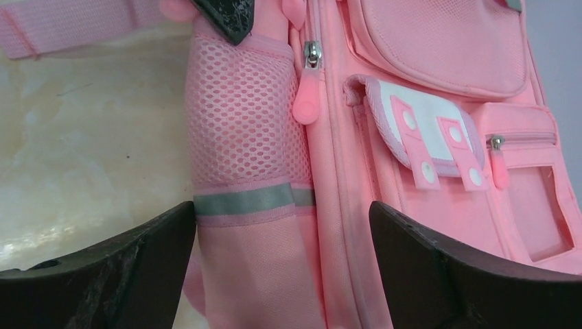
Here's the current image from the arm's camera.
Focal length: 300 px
### If this image were displayed mirrored, would the strap at x=45, y=25 show up on the right or left half?
Right.

### Is the gripper's left side, from the camera's view, the side facing the strap at x=45, y=25?
Yes.

